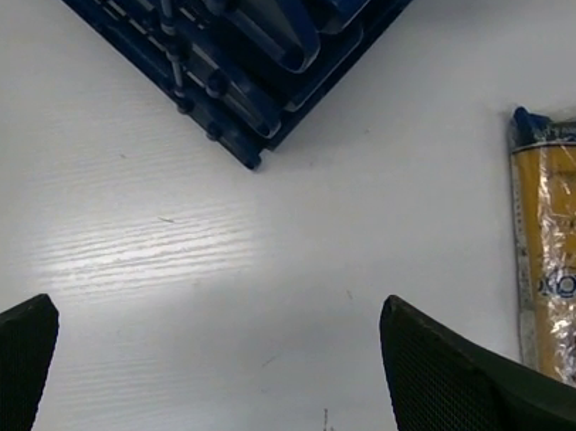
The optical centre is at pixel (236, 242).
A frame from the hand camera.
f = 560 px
In the camera frame (x right, y down, z forward), what are the coordinates of the yellow-orange packet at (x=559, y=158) if the origin is placed at the point where the gripper's fingertips meet? Use meters.
(0.239, -0.077, 0.249)

